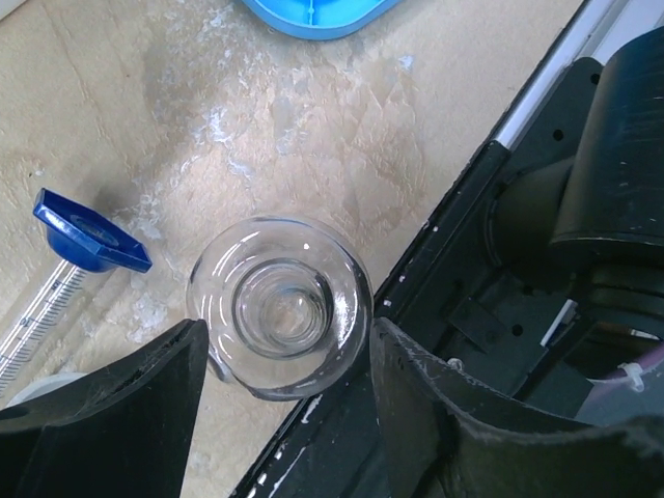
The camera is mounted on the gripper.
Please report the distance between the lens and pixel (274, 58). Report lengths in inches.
9.3 in.

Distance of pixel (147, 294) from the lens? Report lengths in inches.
8.6 in.

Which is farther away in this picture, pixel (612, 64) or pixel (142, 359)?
Pixel (612, 64).

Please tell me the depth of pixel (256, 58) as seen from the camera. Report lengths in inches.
9.2 in.

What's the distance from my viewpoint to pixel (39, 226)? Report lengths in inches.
8.4 in.

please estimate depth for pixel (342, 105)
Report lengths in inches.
9.5 in.

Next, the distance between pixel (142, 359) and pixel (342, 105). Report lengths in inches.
7.1 in.

